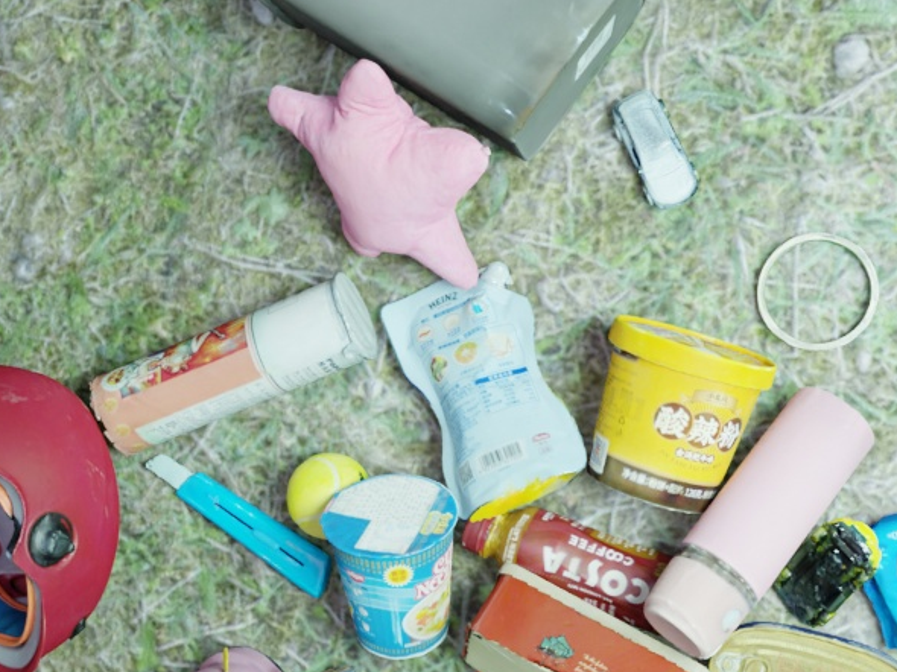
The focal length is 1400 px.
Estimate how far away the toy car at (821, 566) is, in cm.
97.5
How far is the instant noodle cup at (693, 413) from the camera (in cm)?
98.7
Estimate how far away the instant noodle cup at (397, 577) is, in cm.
101.9
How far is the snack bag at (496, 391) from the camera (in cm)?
103.5
